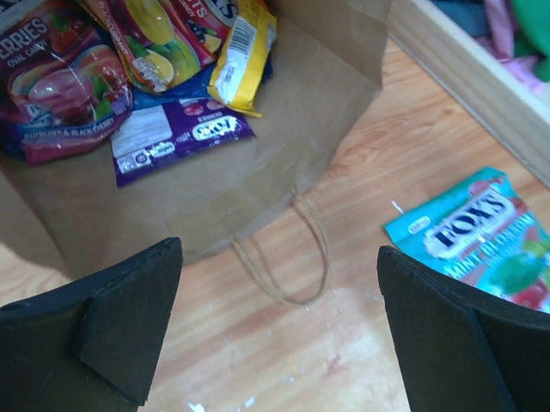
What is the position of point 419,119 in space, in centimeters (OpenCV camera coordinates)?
(15.2, -9.8, 36.4)

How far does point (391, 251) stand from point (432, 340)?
4.5 centimetres

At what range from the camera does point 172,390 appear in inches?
10.66

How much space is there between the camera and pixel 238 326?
28.9cm

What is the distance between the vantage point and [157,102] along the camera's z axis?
0.323 meters

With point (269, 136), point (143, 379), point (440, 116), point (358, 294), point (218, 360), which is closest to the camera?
point (143, 379)

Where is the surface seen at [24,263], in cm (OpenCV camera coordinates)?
(-22.7, 4.9, 29.4)

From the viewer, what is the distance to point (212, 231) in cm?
29.8

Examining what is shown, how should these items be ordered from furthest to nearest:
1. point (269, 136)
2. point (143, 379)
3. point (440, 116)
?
1. point (440, 116)
2. point (269, 136)
3. point (143, 379)

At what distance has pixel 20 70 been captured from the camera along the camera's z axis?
0.888ft

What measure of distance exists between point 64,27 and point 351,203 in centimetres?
29.6

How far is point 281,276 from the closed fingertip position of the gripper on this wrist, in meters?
0.161

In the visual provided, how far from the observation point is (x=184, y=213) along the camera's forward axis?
30.5 centimetres

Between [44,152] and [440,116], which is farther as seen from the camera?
[440,116]

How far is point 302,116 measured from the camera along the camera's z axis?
0.324 m

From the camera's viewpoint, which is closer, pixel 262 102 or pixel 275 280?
pixel 275 280

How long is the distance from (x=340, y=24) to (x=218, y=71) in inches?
4.52

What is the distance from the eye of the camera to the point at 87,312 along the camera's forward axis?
0.079 meters

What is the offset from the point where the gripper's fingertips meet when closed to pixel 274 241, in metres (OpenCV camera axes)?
(-0.005, 0.012, 0.164)

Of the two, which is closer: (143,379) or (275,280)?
(143,379)

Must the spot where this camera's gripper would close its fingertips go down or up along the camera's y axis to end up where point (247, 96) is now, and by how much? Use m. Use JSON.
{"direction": "up", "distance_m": 0.123}

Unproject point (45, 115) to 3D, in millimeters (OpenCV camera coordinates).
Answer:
(-207, -83, 292)

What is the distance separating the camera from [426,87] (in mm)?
378

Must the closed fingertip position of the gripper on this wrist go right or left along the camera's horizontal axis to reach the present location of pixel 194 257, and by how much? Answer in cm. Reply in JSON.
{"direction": "left", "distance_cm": 7.2}

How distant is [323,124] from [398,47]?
175mm

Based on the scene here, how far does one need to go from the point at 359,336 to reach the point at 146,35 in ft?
1.079

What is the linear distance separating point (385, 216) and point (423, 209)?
3.7 centimetres
